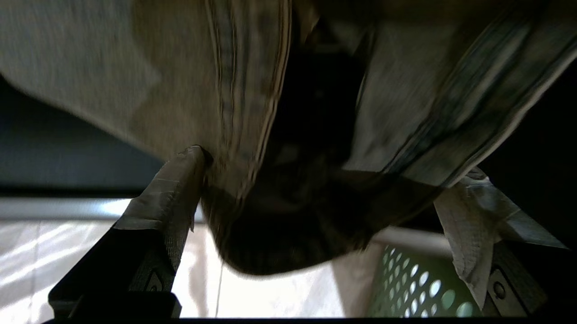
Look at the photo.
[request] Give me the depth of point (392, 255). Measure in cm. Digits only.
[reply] 48.9
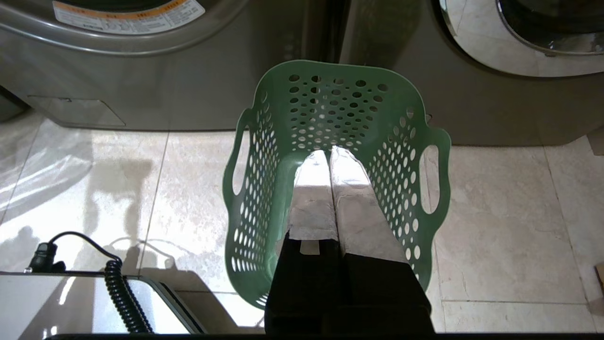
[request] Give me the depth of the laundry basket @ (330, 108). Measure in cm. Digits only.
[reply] 59.7
